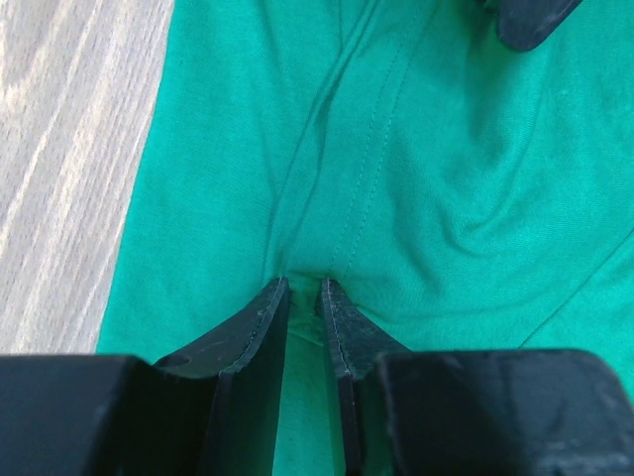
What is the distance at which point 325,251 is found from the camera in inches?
5.77

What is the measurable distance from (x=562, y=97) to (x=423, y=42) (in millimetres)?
55

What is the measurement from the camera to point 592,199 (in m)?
0.140

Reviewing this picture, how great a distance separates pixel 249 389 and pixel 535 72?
143mm

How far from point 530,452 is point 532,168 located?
0.447 feet

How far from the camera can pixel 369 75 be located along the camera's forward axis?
0.143 m

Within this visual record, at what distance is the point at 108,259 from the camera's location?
152mm

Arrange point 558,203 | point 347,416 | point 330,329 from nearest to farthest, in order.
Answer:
point 347,416 < point 330,329 < point 558,203

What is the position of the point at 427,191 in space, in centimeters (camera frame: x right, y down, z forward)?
(3.9, -1.9, 14.1)

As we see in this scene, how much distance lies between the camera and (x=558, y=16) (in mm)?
107

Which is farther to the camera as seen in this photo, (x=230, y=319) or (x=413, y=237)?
(x=413, y=237)

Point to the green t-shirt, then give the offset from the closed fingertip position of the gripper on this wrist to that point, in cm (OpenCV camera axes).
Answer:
[445,148], offset (5.2, -5.1, -0.7)

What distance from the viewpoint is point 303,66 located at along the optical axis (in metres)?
0.144

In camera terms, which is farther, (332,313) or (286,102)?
(286,102)

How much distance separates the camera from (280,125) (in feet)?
0.478

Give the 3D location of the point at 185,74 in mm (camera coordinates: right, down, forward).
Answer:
(-51, -63, 145)

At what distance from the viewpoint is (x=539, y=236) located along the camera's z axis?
0.140 metres

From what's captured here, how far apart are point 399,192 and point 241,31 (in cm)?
8.4
